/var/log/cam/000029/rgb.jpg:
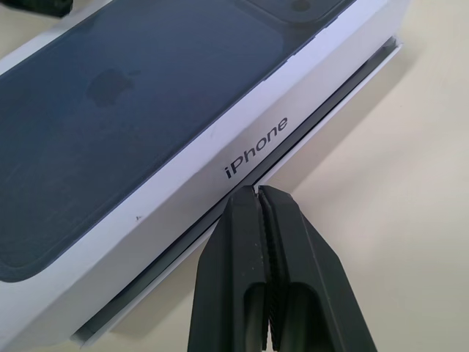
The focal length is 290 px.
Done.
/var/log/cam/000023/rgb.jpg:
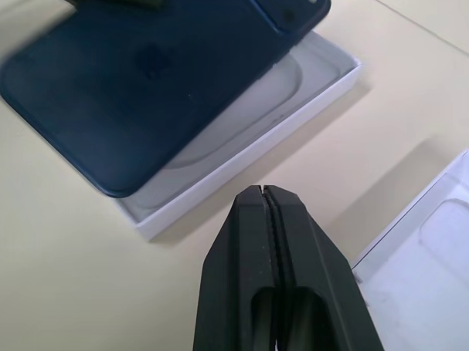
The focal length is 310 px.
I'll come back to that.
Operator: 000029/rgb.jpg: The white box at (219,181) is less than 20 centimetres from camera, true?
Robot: yes
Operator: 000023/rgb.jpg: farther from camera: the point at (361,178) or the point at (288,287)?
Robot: the point at (361,178)
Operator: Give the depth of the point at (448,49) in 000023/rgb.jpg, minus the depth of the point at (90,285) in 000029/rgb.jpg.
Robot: 13.2 centimetres
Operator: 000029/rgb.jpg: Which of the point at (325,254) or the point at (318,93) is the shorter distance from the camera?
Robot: the point at (325,254)
